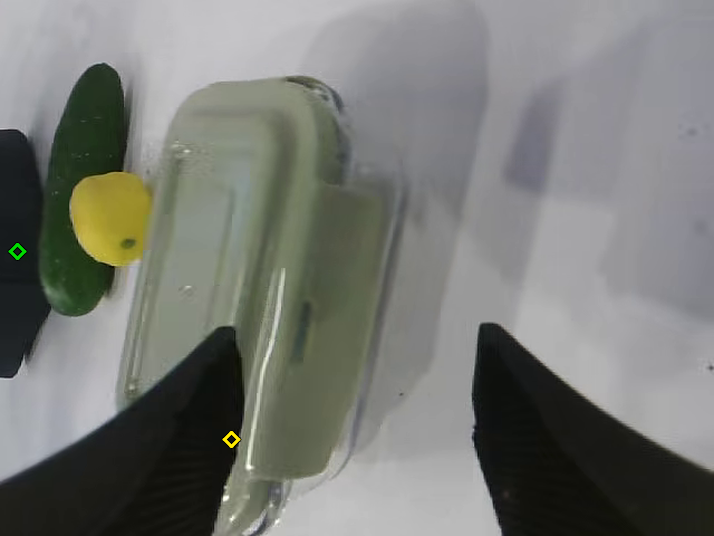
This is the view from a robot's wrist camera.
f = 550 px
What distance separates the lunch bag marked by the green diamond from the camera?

43.6 centimeters.

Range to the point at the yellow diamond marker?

11.0 centimeters.

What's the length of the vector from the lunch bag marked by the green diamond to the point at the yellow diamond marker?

41.0 centimeters.

